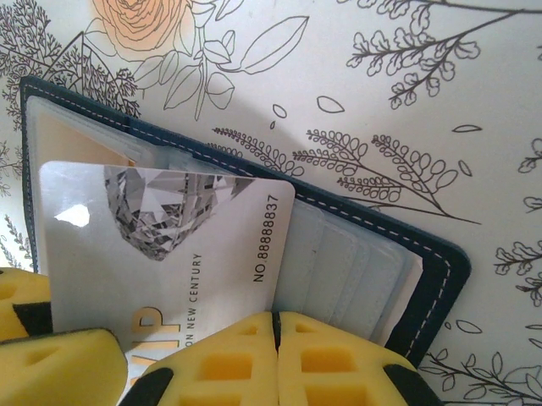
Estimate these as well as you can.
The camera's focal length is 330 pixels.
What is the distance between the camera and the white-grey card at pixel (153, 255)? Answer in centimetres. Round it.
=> The white-grey card at pixel (153, 255) sits about 8 cm away.
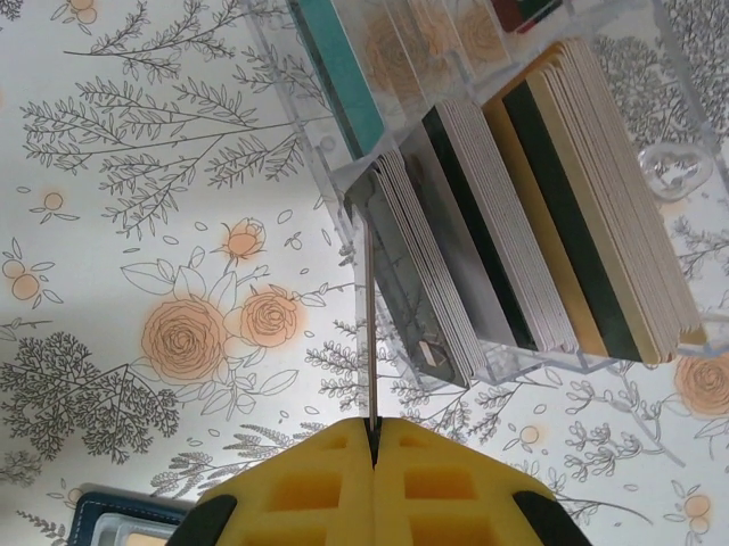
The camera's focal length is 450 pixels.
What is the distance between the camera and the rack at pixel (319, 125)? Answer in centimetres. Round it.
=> The rack at pixel (319, 125) sits about 21 cm away.
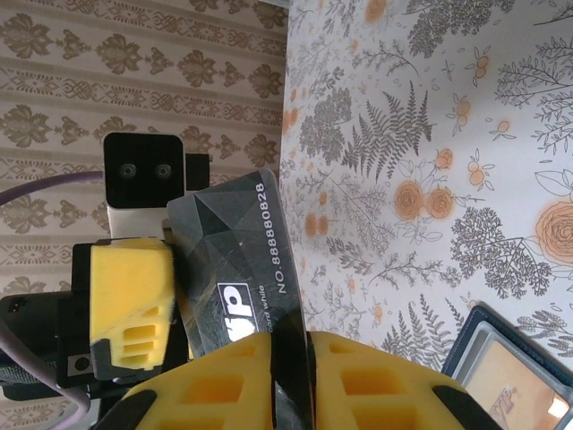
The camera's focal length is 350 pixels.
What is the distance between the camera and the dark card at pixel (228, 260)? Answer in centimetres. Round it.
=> The dark card at pixel (228, 260) sits about 10 cm away.
